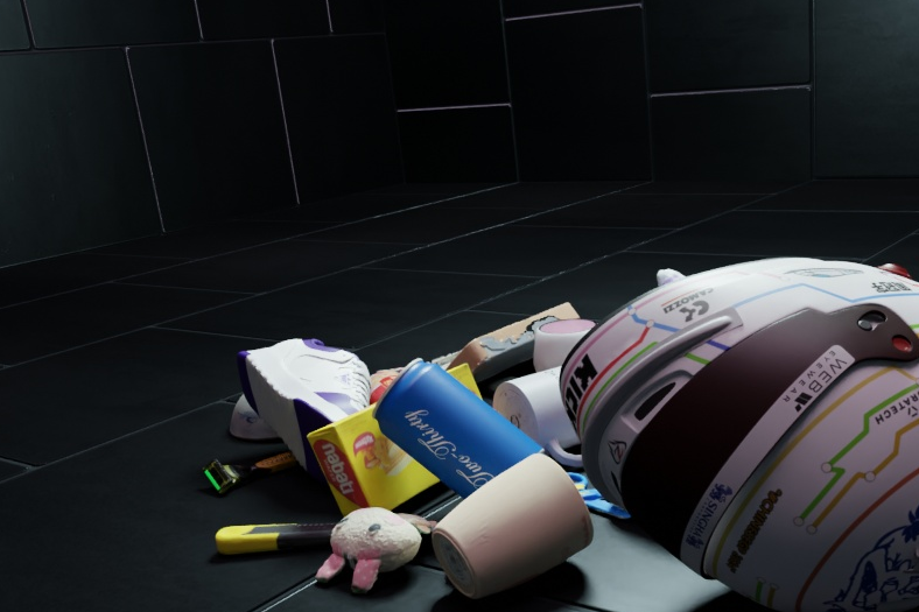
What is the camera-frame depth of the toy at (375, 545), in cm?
87.7
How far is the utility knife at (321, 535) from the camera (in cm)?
93.3
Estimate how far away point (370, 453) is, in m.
1.001
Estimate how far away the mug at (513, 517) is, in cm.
83.9
